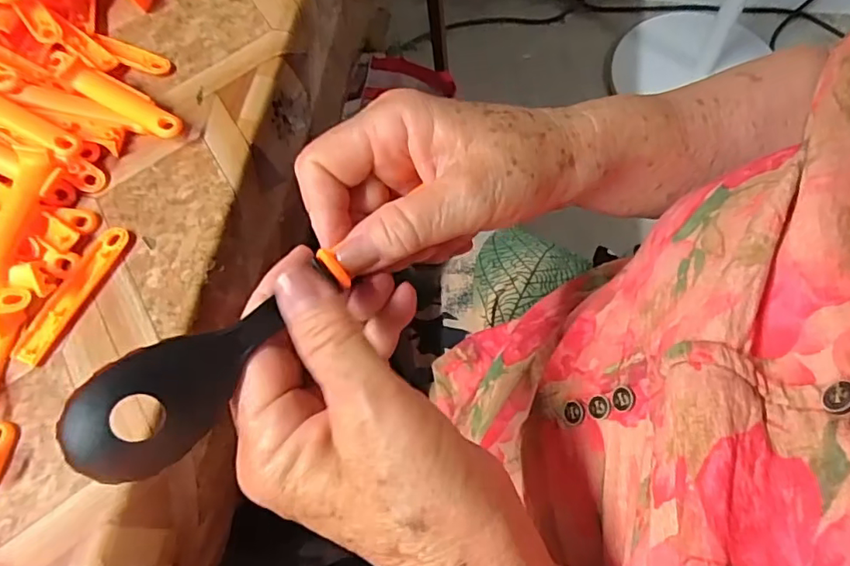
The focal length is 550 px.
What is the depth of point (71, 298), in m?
0.273
